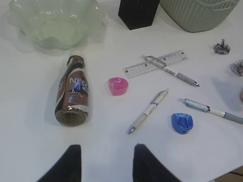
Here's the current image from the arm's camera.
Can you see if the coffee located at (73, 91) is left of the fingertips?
Yes
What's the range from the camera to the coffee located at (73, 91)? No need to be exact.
About 0.39 m
